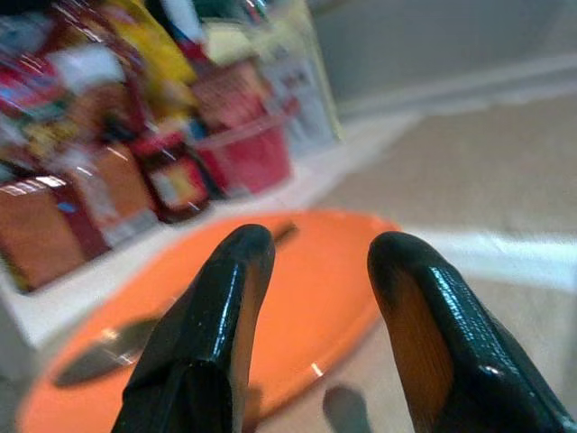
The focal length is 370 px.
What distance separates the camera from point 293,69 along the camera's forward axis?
1.672 feet

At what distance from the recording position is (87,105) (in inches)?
15.82

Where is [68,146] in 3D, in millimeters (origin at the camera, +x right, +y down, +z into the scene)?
(-245, -74, 394)

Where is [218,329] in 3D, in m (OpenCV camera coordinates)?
(-0.012, 0.019, 0.061)

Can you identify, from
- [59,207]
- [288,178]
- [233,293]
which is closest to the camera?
[233,293]

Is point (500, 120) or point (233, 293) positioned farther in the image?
point (500, 120)

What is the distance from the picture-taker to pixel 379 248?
95mm

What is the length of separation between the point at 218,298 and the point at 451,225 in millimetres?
217

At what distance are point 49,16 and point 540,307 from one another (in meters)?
0.513

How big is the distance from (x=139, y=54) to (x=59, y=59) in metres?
0.101

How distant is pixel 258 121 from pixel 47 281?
296 mm

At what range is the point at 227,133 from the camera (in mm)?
428

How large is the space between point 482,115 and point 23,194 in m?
0.530

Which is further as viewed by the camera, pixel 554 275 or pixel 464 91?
pixel 464 91

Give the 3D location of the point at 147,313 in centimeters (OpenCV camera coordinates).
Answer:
(-9.8, 6.7, 24.6)

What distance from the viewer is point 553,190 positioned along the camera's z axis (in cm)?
24.7

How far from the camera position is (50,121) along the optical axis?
0.385 metres

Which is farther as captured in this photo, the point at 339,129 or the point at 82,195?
the point at 339,129

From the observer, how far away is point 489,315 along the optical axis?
0.216 ft

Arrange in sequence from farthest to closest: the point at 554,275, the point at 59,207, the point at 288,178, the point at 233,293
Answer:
the point at 288,178
the point at 59,207
the point at 554,275
the point at 233,293

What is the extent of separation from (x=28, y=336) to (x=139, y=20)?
37.8 centimetres

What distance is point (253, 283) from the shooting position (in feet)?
0.267

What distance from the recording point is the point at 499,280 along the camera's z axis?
0.184 meters
